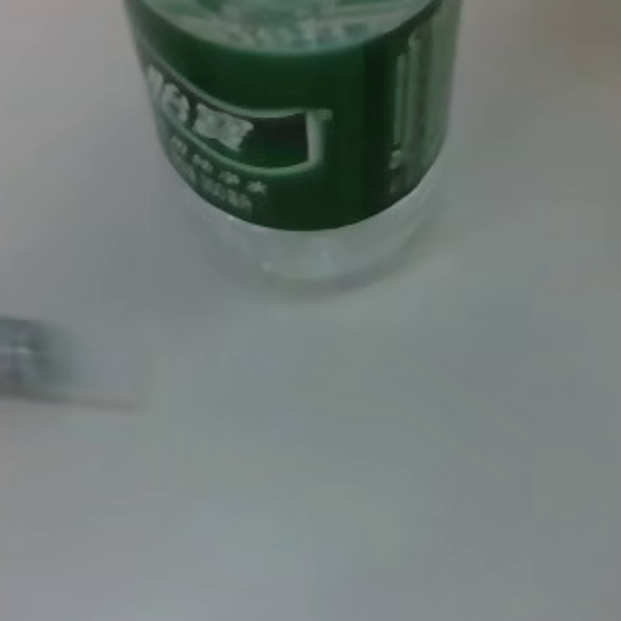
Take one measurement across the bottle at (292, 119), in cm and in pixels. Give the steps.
True span ≈ 5.4 cm
Edges: (155, 119), (446, 119)
Span in the image = 446 - 155 = 291 px
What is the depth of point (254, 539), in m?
0.25
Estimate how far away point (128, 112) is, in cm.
28.2
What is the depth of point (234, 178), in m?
0.23
